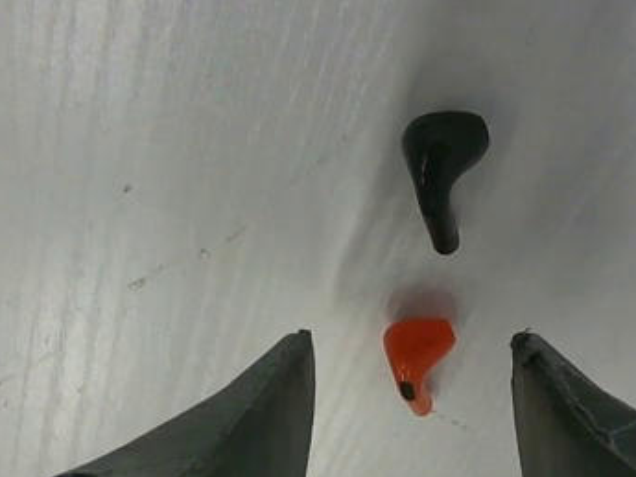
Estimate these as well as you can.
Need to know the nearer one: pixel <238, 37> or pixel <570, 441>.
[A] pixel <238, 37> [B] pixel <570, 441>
[B] pixel <570, 441>
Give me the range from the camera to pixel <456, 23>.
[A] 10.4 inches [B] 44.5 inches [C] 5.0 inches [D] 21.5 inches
[C] 5.0 inches
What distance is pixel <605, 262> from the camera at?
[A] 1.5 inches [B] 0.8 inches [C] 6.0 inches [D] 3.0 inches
[C] 6.0 inches
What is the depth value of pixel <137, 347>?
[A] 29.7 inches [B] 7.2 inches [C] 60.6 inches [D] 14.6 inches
[B] 7.2 inches
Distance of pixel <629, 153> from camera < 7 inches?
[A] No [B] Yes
[B] Yes
